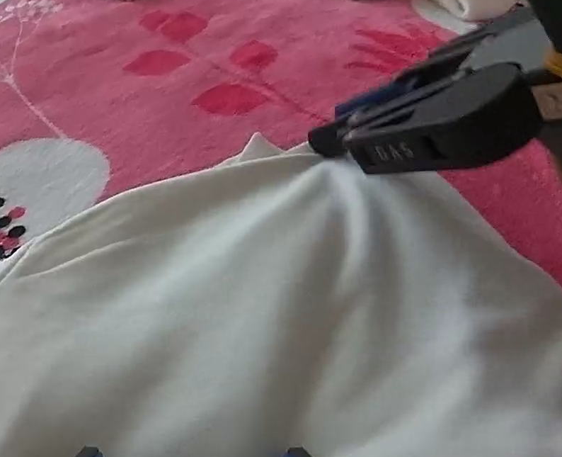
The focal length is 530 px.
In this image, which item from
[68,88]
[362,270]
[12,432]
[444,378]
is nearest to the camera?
[12,432]

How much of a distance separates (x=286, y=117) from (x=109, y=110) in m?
0.120

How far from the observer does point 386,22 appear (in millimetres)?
483

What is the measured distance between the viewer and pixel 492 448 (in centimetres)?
15.7

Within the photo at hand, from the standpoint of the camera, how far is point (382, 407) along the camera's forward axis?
0.167 metres

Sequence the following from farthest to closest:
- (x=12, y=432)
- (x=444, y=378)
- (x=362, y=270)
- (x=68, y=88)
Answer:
1. (x=68, y=88)
2. (x=362, y=270)
3. (x=444, y=378)
4. (x=12, y=432)

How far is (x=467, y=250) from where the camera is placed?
0.218 meters

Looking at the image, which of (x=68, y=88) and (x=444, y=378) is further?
(x=68, y=88)

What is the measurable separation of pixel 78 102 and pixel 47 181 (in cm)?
9.1

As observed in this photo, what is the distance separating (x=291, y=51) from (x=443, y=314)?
0.291 m

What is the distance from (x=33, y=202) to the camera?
0.283 m

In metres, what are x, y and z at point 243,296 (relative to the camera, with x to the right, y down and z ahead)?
(-0.013, 0.024, 0.189)

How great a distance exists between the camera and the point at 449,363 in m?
0.179

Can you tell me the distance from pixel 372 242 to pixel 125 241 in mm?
99

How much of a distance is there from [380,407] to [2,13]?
1.801ft

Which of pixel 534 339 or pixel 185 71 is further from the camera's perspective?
pixel 185 71

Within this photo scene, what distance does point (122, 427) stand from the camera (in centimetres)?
15.1

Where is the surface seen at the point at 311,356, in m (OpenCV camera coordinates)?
(0.011, 0.043, 0.176)

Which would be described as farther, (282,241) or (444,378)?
(282,241)

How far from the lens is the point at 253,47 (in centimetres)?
42.4

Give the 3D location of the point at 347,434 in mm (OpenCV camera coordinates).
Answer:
(22, 64, 160)

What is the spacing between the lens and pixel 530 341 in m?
0.192
